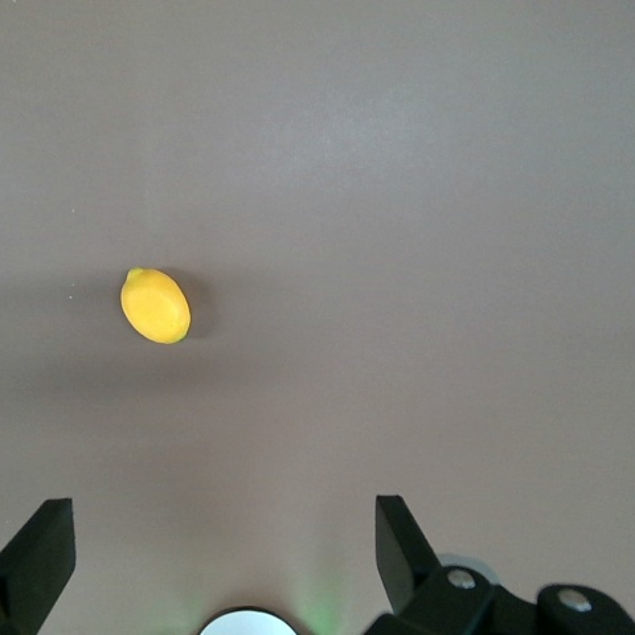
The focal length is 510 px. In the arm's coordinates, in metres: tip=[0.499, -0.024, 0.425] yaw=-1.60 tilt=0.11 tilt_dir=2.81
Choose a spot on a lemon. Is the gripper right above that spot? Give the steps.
Lemon: pixel (154, 303)
Where the gripper would land: (256, 291)
Offset right in the image ≈ -0.105 m
Offset up in the image ≈ -0.003 m
Image right, in the arm's axes = (cos(yaw), sin(yaw)) = (cos(-1.60), sin(-1.60)) = (-0.029, -1.000)
Image up, in the arm's axes = (-sin(yaw), cos(yaw)) = (1.000, -0.029)
Move = offset right · image right + offset up · image up = -0.105 · (-0.029, -1.000) + (-0.003) · (1.000, -0.029) = (0.000, 0.105) m
Target = tip + move = (0.499, -0.024) + (0.000, 0.105) = (0.499, 0.081) m
Distance to move = √(0.000² + 0.105²) = 0.105 m
Lined up (within 0.02 m)? 0.105 ≥ 0.02, so no
